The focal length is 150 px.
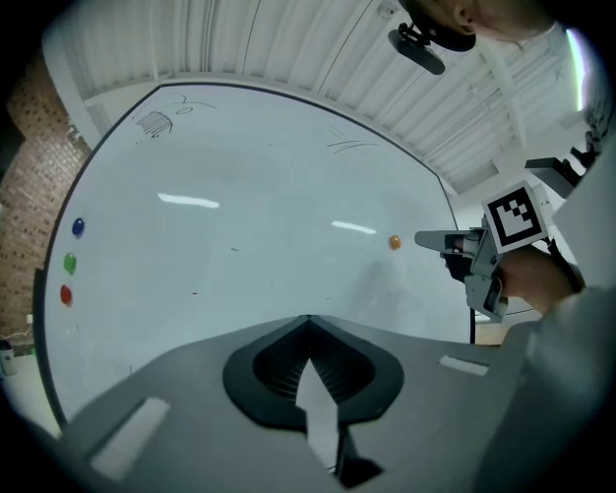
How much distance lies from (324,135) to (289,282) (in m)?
0.353

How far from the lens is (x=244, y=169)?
0.707 feet

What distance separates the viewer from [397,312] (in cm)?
24.3

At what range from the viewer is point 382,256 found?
26.5 cm

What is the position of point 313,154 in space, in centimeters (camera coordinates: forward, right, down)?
(27.9, 1.1, -19.0)

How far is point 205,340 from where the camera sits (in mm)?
140

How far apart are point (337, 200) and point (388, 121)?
214.9 centimetres

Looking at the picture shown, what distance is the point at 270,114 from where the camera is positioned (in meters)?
0.276

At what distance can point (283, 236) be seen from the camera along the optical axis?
20.8 cm

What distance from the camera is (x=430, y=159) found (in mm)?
1866

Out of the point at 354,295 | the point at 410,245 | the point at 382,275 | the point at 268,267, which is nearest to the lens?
the point at 268,267

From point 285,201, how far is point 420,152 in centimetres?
279.4

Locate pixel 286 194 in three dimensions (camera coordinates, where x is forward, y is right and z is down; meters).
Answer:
(0.230, -0.034, -0.084)

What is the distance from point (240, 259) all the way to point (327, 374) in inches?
6.12

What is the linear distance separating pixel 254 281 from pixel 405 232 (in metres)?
0.340

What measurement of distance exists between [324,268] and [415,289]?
9.07 inches

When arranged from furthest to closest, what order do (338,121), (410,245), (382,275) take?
(338,121) → (410,245) → (382,275)

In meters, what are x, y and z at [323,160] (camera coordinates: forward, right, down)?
(0.284, 0.032, -0.179)

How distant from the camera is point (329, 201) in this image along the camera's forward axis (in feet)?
0.839

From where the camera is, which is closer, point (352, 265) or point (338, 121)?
point (352, 265)

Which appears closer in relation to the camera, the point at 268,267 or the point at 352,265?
the point at 268,267

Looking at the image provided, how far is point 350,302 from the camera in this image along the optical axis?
0.216m

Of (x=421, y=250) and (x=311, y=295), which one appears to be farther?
(x=421, y=250)
